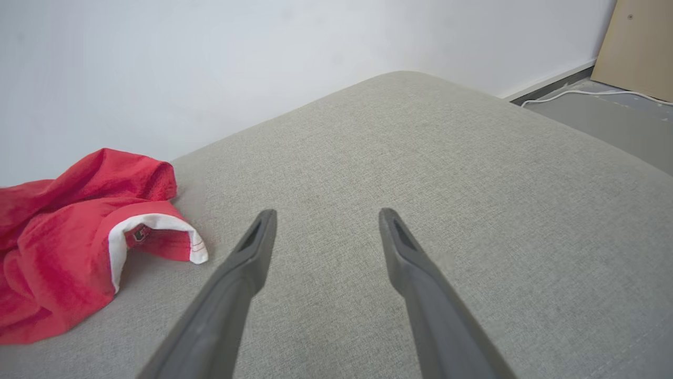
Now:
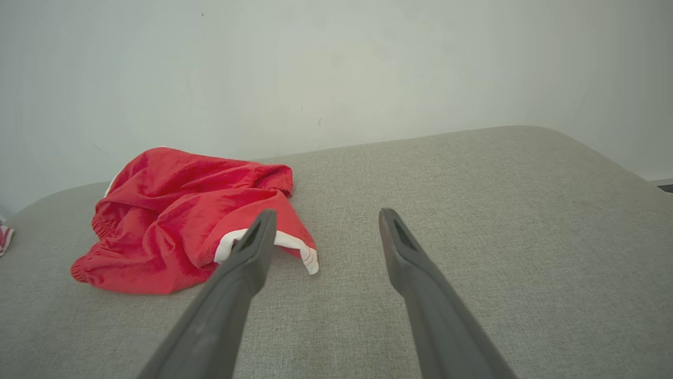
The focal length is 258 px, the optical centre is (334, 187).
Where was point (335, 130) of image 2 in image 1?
[220, 124]
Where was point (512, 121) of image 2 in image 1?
[382, 73]
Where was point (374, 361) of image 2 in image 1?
[250, 320]
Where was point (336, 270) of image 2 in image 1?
[211, 254]
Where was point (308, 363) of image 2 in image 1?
hidden
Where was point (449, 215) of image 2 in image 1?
[314, 169]
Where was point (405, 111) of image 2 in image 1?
[283, 87]
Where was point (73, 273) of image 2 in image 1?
out of view
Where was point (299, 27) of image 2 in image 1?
[138, 26]
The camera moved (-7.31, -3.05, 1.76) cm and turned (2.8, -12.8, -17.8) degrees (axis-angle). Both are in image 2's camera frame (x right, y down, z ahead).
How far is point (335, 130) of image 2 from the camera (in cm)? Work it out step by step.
In image 1: (220, 124)
Lens distortion: small
With the camera's turn undone = (220, 124) rotated by (-2.8, 12.8, 17.8) degrees = (304, 119)
Parallax in x = 304 - 335 = -31 px
Pixels from centre = 304 - 334 = -30 px
Depth = (focal length × move right - pixels from centre × move ahead) / parallax = (258 × (-7.31) - (-30) × 1.76) / (-31) = (-1885.98 - (-52.8)) / (-31) = -1833.18 / (-31) = 59.1 cm
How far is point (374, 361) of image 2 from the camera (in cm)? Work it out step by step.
In image 1: (250, 320)
Lens distortion: small
With the camera's turn undone = (250, 320) rotated by (-2.8, 12.8, 17.8) degrees = (272, 305)
Parallax in x = 272 - 374 = -102 px
Pixels from centre = 272 - 334 = -62 px
Depth = (focal length × move right - pixels from centre × move ahead) / parallax = (258 × (-7.31) - (-62) × 1.76) / (-102) = (-1885.98 - (-109.12)) / (-102) = -1776.86 / (-102) = 17.4 cm
